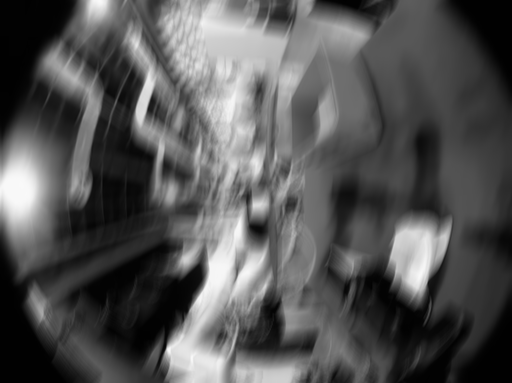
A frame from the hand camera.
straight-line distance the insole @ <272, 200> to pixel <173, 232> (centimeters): 694.6
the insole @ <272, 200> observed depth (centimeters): 18.7
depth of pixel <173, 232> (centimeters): 587.2
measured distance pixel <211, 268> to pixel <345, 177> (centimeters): 180.8
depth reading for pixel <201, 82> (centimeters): 541.7
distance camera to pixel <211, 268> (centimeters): 177.6
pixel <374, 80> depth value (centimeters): 30.9
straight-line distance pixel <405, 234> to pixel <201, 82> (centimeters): 767.2
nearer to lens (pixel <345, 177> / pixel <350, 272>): pixel <350, 272>
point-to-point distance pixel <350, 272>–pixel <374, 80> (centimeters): 49.5
